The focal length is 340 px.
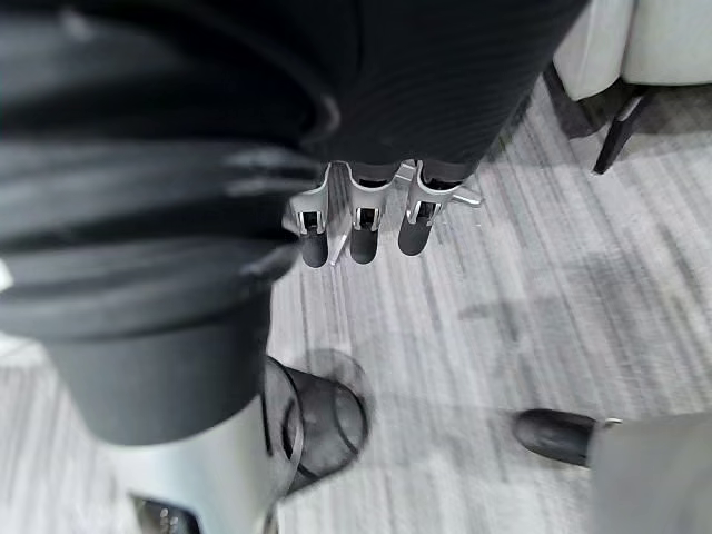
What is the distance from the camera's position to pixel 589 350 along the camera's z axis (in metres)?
0.52

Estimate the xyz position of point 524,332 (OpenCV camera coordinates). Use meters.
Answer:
(0.297, 0.087, 0.560)

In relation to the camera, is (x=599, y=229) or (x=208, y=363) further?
(x=599, y=229)

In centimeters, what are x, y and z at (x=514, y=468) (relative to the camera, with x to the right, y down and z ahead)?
(25.7, 28.9, 51.3)

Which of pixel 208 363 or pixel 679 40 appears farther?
pixel 679 40

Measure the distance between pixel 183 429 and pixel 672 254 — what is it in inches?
27.33

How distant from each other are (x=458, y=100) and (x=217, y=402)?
0.07 m

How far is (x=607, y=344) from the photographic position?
510mm

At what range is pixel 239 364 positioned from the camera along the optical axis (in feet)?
0.21

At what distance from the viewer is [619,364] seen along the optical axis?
49.8 cm

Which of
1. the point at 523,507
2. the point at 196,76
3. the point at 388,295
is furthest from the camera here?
the point at 388,295

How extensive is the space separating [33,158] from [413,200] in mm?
121

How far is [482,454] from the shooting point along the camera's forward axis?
1.755 ft

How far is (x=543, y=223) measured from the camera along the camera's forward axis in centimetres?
59.3

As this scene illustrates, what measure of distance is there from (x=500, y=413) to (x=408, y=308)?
23.1 centimetres

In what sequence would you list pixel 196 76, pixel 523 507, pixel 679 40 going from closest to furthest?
pixel 196 76, pixel 679 40, pixel 523 507

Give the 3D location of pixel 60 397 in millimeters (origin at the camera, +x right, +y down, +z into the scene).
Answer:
(-967, 401, 1140)

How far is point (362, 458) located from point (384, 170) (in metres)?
0.61

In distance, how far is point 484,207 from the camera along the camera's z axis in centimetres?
64.5

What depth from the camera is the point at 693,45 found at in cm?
35.1

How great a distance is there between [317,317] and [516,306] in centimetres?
39.5

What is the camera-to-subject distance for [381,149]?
3.06 inches
